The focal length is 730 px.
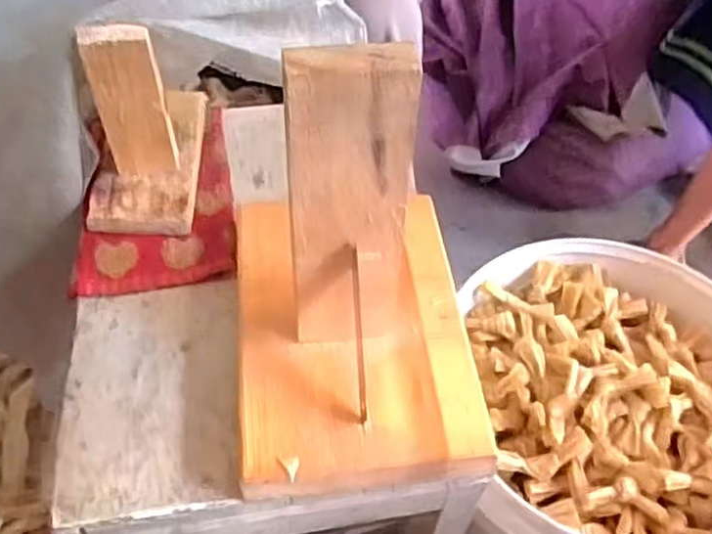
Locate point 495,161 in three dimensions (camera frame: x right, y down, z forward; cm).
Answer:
(20.8, -15.7, 108.9)

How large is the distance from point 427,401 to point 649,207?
895 millimetres

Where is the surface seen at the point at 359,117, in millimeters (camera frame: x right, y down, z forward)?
(2, -65, 320)

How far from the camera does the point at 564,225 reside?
3.941 ft

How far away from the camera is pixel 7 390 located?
899 millimetres

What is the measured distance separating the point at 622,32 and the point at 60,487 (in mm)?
947

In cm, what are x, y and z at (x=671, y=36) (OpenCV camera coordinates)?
(44.2, -32.2, 102.0)

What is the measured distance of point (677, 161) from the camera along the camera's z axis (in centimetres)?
118.9

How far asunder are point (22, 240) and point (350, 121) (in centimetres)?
33.6

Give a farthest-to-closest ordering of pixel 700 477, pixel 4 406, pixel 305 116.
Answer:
pixel 4 406 > pixel 700 477 > pixel 305 116

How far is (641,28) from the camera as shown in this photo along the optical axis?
1.041 meters

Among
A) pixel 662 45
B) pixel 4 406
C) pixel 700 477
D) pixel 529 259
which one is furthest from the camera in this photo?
pixel 662 45

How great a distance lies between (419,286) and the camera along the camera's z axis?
0.478 m

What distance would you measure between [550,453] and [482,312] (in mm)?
159

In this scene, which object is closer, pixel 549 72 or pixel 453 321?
pixel 453 321

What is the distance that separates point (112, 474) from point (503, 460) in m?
0.285

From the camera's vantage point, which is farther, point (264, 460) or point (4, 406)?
point (4, 406)

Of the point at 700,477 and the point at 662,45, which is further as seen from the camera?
the point at 662,45

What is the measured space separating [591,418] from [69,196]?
41.8 cm

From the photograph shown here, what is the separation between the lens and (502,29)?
1121 millimetres

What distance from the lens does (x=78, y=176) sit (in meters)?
0.524

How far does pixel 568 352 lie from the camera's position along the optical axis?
61.1cm

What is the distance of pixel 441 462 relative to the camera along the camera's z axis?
1.300 ft
